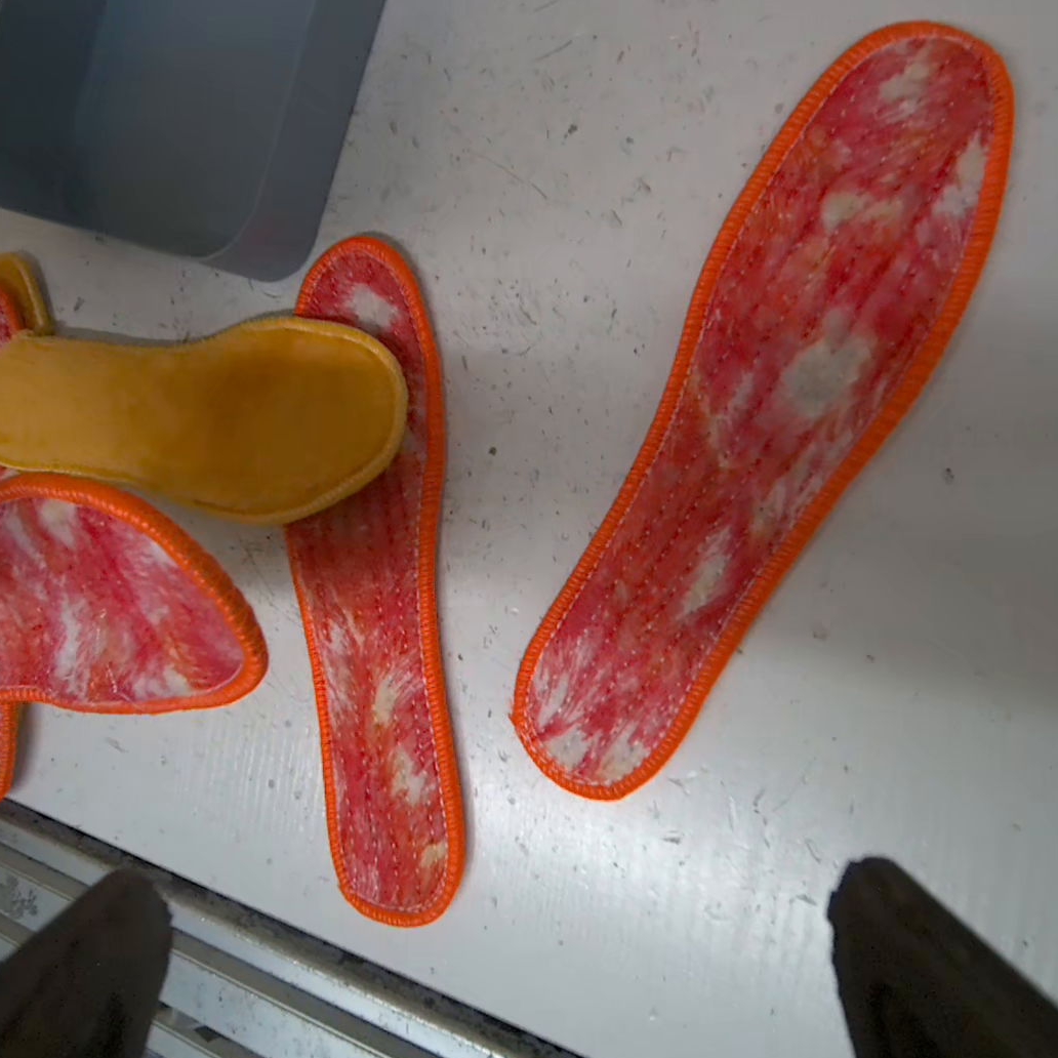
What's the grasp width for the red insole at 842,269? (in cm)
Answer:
6.2 centimeters
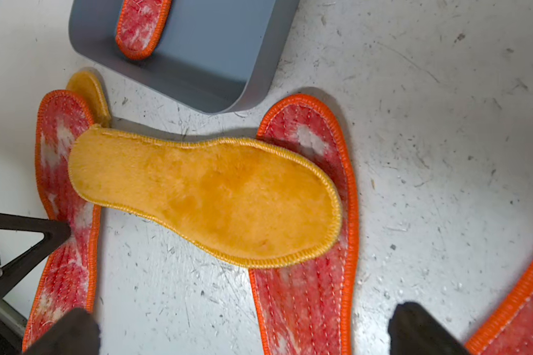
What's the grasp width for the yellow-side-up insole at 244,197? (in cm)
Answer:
7.2 centimeters
